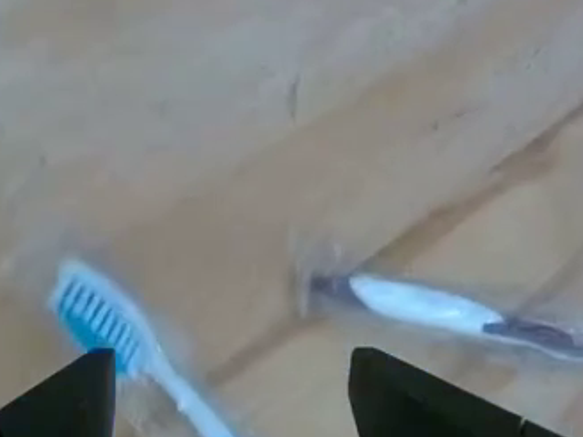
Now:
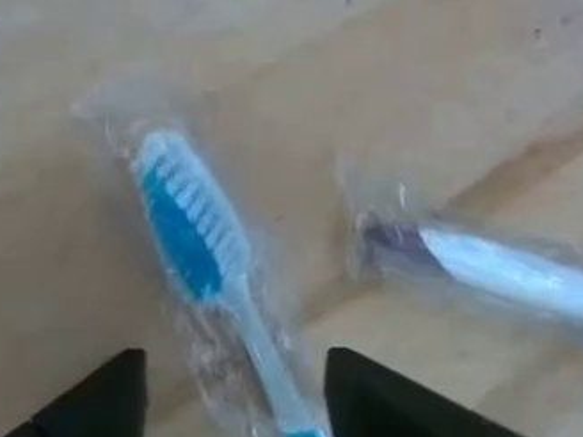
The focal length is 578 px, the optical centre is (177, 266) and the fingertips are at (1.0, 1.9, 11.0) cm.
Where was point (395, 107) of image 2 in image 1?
[330, 191]
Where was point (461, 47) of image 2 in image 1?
[379, 142]
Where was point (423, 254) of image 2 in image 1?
[352, 298]
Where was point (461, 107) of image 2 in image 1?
[380, 187]
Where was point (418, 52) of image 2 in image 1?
[347, 149]
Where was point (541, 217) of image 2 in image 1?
[443, 264]
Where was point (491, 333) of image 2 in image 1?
[407, 350]
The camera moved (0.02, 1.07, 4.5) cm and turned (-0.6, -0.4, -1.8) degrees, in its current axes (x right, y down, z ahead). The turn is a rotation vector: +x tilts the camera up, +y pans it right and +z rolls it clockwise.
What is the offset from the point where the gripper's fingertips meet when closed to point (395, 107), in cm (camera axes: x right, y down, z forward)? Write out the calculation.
Match in image 1: (330, 191)
Lens distortion: small
With the camera's turn undone = (330, 191) rotated by (0.6, 0.4, 1.8) degrees = (337, 190)
Parallax in y = 190 - 107 = 83 px
Pixels from centre = 190 - 266 = -76 px
Depth = (focal length · move down - pixels from centre · move ahead) / parallax = (578 · 1.07 - (-76) · 4.5) / 83 = (618.46 - (-342)) / 83 = 960.46 / 83 = 11.6 cm
Right of the camera = (x - centre x) · depth / focal length = (395 - 177) · 11.6 / 578 = 4.4 cm
Down from the camera = (y - centre y) · depth / focal length = (107 - 266) · 11.6 / 578 = -3.2 cm
From the fingertips = (right, down, depth) - fingertips = (4.4, -3.2, 11.6) - (1.0, 1.9, 11.0) = (3.4, -5.1, 0.6) cm
Would closing now pinch that exact spot? no
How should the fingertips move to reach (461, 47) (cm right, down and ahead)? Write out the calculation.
Match in image 1: (379, 142)
Lens distortion: small
With the camera's turn undone = (379, 142) rotated by (0.6, 0.4, 1.8) degrees = (388, 142)
Parallax in y = 142 - 47 = 95 px
Pixels from centre = 142 - 266 = -124 px
Depth = (focal length · move down - pixels from centre · move ahead) / parallax = (578 · 1.07 - (-124) · 4.5) / 95 = (618.46 - (-558)) / 95 = 1176.46 / 95 = 12.4 cm
Right of the camera = (x - centre x) · depth / focal length = (461 - 177) · 12.4 / 578 = 6.1 cm
Down from the camera = (y - centre y) · depth / focal length = (47 - 266) · 12.4 / 578 = -4.7 cm
From the fingertips = (right, down, depth) - fingertips = (6.1, -4.7, 12.4) - (1.0, 1.9, 11.0) = (5.1, -6.6, 1.4) cm
Would closing now pinch that exact spot? no
